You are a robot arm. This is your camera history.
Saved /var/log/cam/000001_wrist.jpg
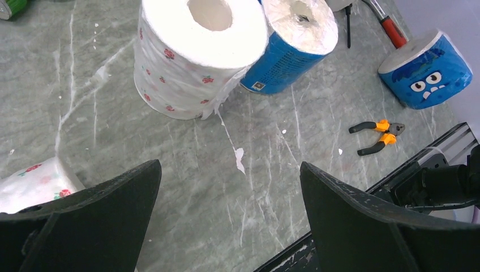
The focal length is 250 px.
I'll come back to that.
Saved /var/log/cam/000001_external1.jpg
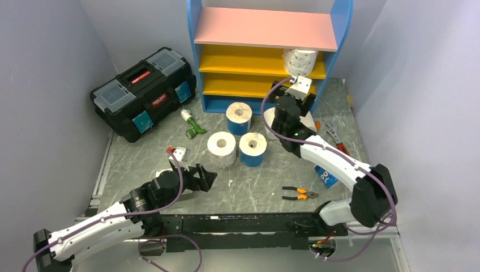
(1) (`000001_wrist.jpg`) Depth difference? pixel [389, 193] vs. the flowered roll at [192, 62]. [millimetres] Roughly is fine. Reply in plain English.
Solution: Relative to the camera, pixel [389, 193] is deeper than the flowered roll at [192, 62] by 223mm.
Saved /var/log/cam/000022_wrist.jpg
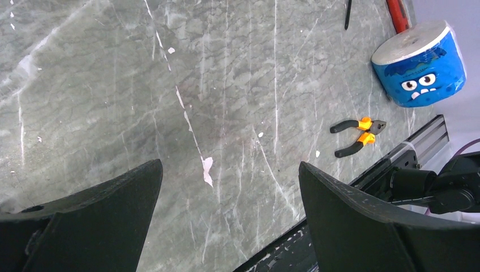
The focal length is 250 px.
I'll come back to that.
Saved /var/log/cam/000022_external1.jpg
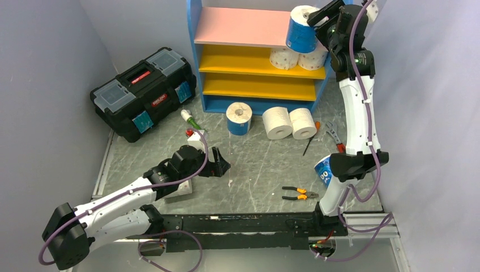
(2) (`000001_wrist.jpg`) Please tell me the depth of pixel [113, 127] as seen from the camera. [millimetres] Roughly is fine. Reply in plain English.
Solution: The image puts pixel [113, 127] at a depth of 251mm.
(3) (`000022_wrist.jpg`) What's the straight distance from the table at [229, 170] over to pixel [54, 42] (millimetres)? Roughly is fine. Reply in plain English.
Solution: Straight-line distance, the table at [229, 170] to pixel [54, 42]: 204mm.
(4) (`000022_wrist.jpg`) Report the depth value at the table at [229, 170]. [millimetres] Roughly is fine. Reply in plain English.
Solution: Relative to the camera, the table at [229, 170] sits at a depth of 285mm.
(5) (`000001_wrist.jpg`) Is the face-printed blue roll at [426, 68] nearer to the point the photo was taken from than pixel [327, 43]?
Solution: Nope.
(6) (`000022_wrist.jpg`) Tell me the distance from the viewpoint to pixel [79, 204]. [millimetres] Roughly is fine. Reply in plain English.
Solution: The z-distance from the camera to pixel [79, 204] is 80mm.
